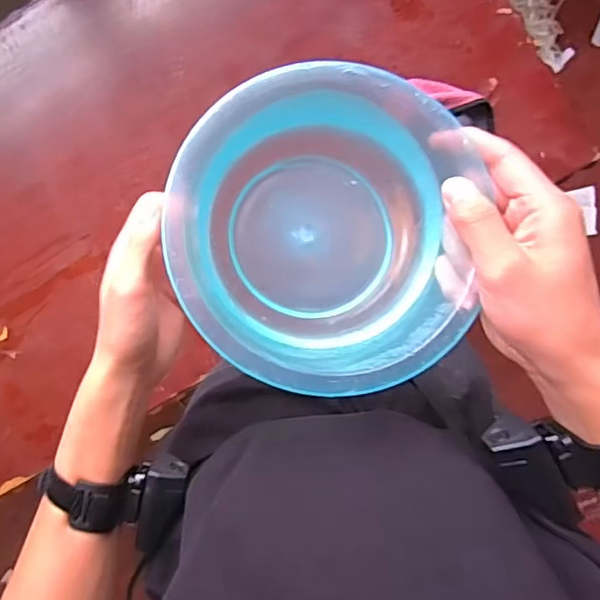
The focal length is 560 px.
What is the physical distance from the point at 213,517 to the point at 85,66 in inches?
24.44

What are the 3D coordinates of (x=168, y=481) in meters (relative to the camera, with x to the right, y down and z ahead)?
(-0.102, 0.134, 0.423)

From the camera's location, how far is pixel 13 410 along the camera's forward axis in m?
0.787

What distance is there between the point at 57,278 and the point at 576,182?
1394mm

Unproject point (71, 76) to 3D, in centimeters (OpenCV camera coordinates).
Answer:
(-31.6, -31.2, 70.8)

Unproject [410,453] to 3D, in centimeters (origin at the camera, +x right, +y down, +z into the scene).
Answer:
(6.6, 9.7, 39.7)

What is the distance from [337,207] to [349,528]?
0.207 m

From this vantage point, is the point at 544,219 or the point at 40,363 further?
the point at 40,363

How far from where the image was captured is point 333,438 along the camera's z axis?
1.385ft

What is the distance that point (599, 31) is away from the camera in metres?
1.537

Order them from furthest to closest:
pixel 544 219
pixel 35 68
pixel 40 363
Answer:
pixel 40 363 > pixel 35 68 > pixel 544 219

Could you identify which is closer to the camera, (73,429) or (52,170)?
(73,429)

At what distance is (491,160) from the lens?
362mm

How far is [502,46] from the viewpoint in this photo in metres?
0.775

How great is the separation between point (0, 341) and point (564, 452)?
69.6cm

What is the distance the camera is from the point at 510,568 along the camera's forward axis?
0.318m

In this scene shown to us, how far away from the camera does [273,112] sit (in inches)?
13.91

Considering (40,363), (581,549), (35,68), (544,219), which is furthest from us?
(40,363)

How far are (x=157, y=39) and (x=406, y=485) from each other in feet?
2.055

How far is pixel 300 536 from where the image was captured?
13.75 inches

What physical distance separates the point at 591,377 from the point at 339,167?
0.193 metres

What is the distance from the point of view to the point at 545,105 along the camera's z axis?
795mm

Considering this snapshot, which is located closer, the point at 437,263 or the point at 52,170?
the point at 437,263
